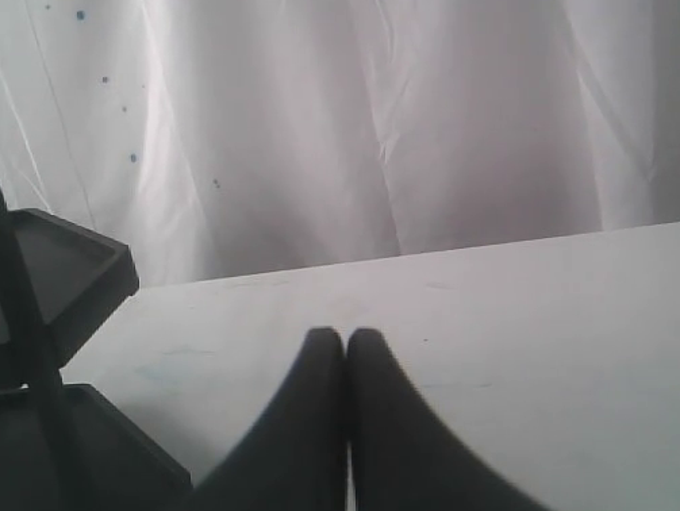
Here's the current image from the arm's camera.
Give the 3D distance separating the white curtain seen at (373, 80) and the table seen at (549, 310). (Unit: cm)
33.0
From where this photo was taken, how far away is the white curtain seen at (373, 80), in cm?
75.8
Is the distance from the camera to the table seen at (549, 310) greater than the distance to the surface at (156, 307)?
No.
What's the distance from my viewpoint to the surface at (111, 50), in cm?
79.8
I wonder if the surface at (387, 80) is further away from the camera than the surface at (388, 485).
Yes.
How far would I have to move to get from the surface at (111, 50) to the surface at (388, 485) in a straight line, in cm?
82.6
Find the real distance, not the image one, between the surface at (368, 87) and the surface at (387, 80). (Unit: cm)
2.3
Give me the depth of the surface at (368, 87). (Unit: cm)
76.2
